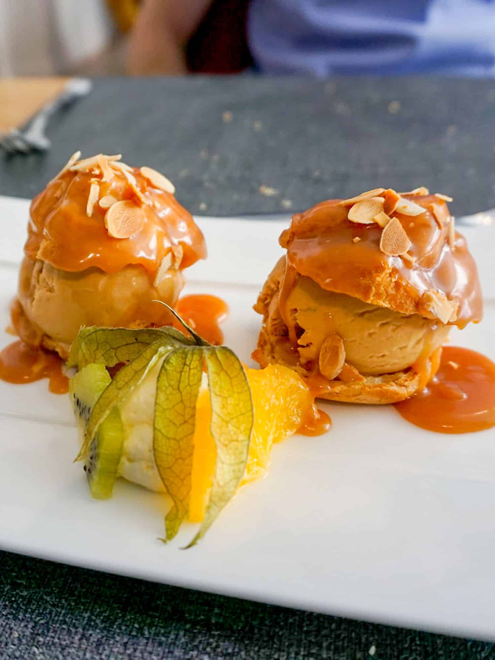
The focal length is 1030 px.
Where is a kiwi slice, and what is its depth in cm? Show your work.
Location: (105, 432)
Opposite edges: (88, 365), (107, 498)
Size in pixels = sqrt((107 - 88)^2 + (498 - 365)^2) = 134 px
True size ≈ 3.5 cm
Depth = focal length * true size / size in pixels = 1030 * 3.5 / 134 = 26.9 cm
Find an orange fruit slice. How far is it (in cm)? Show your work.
Location: (266, 429)
Opposite edges: (188, 518), (298, 376)
Size in pixels = sqrt((298 - 188)^2 + (518 - 376)^2) = 180 px
True size ≈ 5.0 cm
Depth = focal length * true size / size in pixels = 1030 * 5.0 / 180 = 28.6 cm
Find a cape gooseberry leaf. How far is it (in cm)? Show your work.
Location: (226, 429)
Opposite edges: (194, 544), (230, 349)
Size in pixels = sqrt((230 - 194)^2 + (544 - 349)^2) = 198 px
True size ≈ 5.1 cm
Depth = focal length * true size / size in pixels = 1030 * 5.1 / 198 = 26.5 cm
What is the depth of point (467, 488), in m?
0.274
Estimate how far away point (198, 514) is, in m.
0.263
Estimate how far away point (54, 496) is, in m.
0.270
